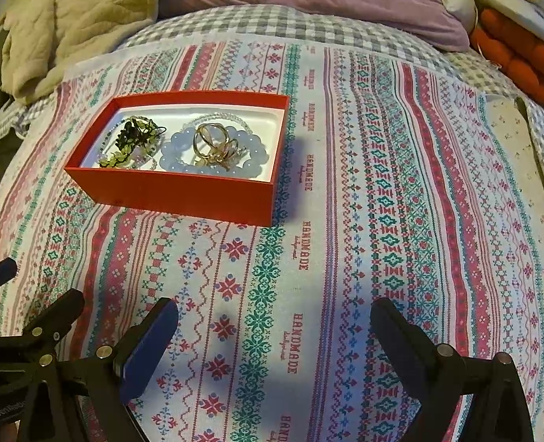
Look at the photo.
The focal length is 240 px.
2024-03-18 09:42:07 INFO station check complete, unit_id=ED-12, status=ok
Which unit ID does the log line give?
ED-12
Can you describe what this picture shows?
An open red-orange box with a white interior holds beaded jewellery on a colourful patterned cloth, with black gripper fingers in the foreground and other fabrics behind.
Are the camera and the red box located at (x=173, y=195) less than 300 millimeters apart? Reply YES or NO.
YES
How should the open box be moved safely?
Hold it by its sides and keep it level so nothing inside spills out.
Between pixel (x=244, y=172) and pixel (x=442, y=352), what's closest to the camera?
I'd say pixel (x=442, y=352).
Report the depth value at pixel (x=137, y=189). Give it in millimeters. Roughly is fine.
Approximately 156 millimeters.
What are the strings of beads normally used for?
Wearing as jewellery
